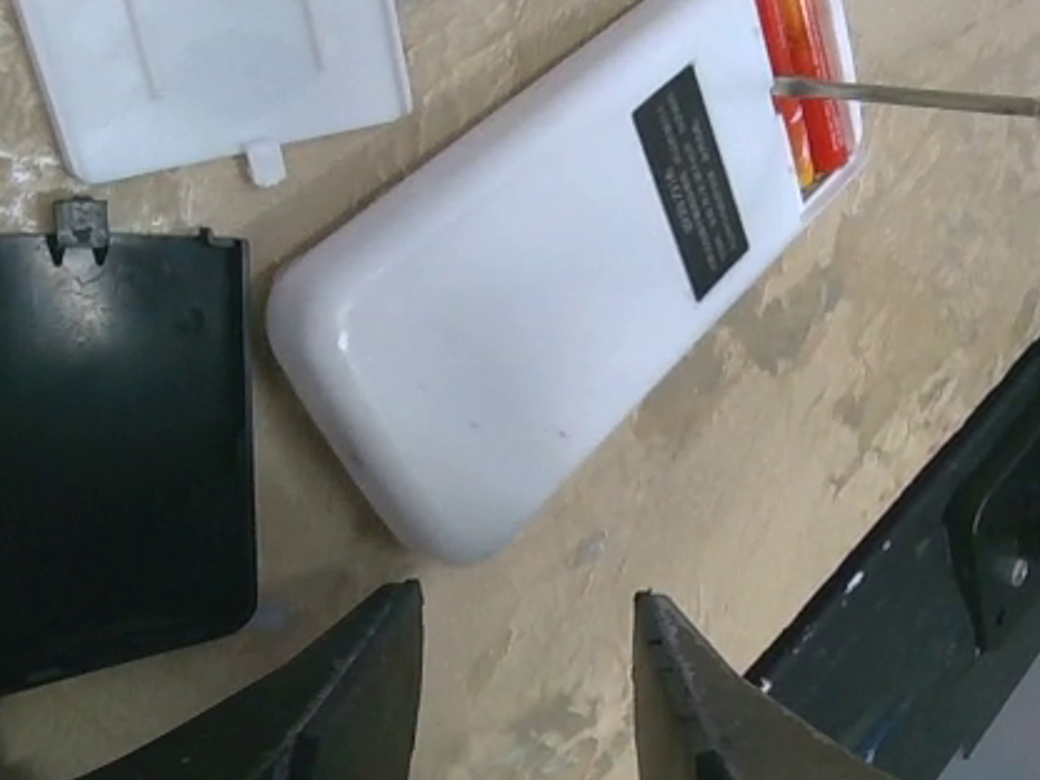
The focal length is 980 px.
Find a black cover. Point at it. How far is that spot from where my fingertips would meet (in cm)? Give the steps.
Where the fingertips would meet: at (524, 614), depth ≈ 14.8 cm
Black cover: at (81, 351), depth ≈ 12.0 cm
Ahead = object depth - fingertip depth = 12.0 - 14.8 = -2.8 cm
Right of the fingertips ≈ -5.3 cm
Down from the fingertips ≈ -3.7 cm
Total distance = √(ahead² + right² + down²) = √((-2.8)² + (-5.3)² + (-3.7)²) = 7.0 cm
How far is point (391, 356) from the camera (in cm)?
13.6
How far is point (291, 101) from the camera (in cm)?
13.3
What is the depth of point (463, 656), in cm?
18.4
